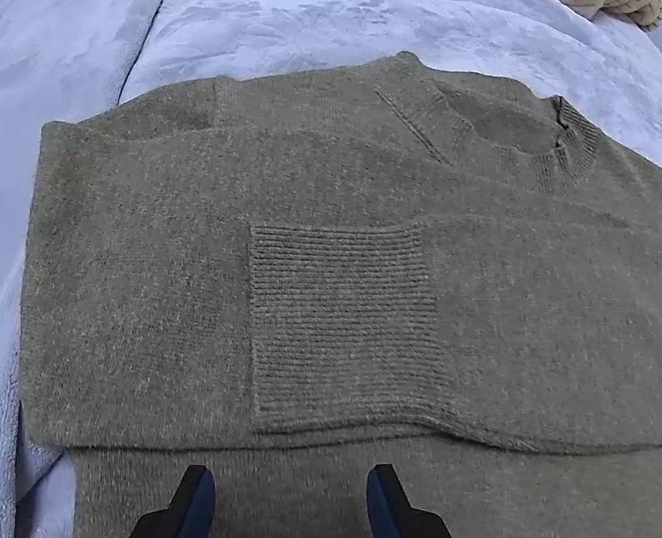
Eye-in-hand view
**Question:** depth of the surface at (19, 502)
A) 11.7 centimetres
B) 16.6 centimetres
**Answer:** A

**Question:** What's the distance between the surface at (35, 434) and the surface at (505, 523)?
A) 4.1 centimetres
B) 1.9 centimetres
C) 18.6 centimetres
D) 8.7 centimetres
**Answer:** C

**Question:** How much further from the lens than the surface at (209, 273) is the surface at (107, 142) in centimeters?
**Answer:** 2.7 centimetres

**Question:** From where this photo was taken, how far away is the surface at (265, 439)?
A) 21.9 centimetres
B) 14.0 centimetres
C) 9.0 centimetres
**Answer:** B

**Question:** Which one is closer up, the surface at (505, 523) or the surface at (493, 312)?
A) the surface at (505, 523)
B) the surface at (493, 312)
**Answer:** A

**Question:** How far is the surface at (35, 434) from me, looking through this camera?
A) 12.0 centimetres
B) 5.9 centimetres
C) 2.9 centimetres
D) 1.4 centimetres
**Answer:** A

**Question:** Find the distance between the surface at (493, 312) and the surface at (107, 142).
A) 19.9 centimetres
B) 12.4 centimetres
C) 32.0 centimetres
D) 51.4 centimetres
**Answer:** A

**Question:** Judging from the image, how far is the surface at (265, 439) from the surface at (19, 502)?
A) 2.5 centimetres
B) 1.2 centimetres
C) 10.5 centimetres
D) 5.2 centimetres
**Answer:** C

